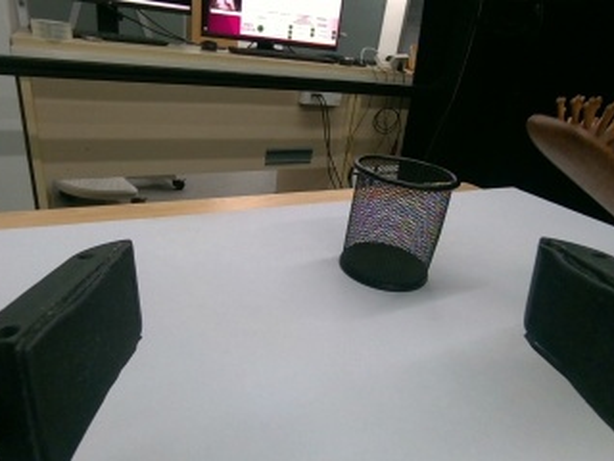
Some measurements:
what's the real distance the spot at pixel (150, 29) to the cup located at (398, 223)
Roughly 1.86 metres.

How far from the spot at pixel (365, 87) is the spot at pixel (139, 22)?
Around 1.06 metres.

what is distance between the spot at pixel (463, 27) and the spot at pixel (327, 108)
Straight line: 0.55 metres.

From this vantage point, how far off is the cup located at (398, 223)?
The depth is 0.34 metres.

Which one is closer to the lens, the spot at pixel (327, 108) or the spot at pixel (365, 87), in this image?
The spot at pixel (365, 87) is nearer the lens.

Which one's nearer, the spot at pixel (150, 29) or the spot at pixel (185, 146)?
the spot at pixel (185, 146)

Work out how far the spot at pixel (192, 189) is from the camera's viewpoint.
Roughly 2.24 metres from the viewpoint.

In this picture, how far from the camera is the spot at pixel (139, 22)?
Somewhere near 1.71 metres.

